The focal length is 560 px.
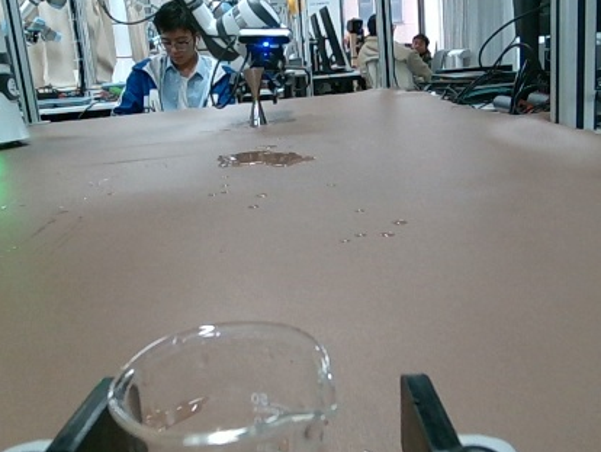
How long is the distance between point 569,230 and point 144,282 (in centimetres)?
28.3

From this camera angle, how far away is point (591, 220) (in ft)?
1.290

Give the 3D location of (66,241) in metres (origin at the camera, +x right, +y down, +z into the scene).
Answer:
(-0.191, 0.013, 0.460)

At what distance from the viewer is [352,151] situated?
0.755 meters

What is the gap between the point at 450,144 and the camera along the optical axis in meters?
0.737

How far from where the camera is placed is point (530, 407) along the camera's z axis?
0.205 meters

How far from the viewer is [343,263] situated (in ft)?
1.176

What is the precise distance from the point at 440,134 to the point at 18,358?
2.235ft

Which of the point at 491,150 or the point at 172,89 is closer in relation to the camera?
the point at 491,150

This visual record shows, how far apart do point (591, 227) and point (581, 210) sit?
0.040 metres

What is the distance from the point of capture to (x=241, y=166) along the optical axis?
2.354ft

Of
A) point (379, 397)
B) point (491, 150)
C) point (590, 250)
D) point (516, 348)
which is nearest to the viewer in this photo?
point (379, 397)

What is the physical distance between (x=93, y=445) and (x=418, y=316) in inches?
7.25

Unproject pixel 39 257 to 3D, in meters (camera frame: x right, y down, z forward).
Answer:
(-0.197, 0.024, 0.428)

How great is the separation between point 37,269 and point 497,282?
30.9cm

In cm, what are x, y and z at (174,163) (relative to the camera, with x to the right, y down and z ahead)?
(-17.7, -8.9, 79.0)

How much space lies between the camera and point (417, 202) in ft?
1.569

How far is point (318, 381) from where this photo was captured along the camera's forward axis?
0.617 feet

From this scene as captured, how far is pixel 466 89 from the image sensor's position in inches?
53.58

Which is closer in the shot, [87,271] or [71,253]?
[87,271]

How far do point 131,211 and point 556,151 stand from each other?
17.94 inches

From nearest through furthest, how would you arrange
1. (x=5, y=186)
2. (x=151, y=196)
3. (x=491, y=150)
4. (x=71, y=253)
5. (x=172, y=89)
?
(x=71, y=253) < (x=151, y=196) < (x=491, y=150) < (x=5, y=186) < (x=172, y=89)
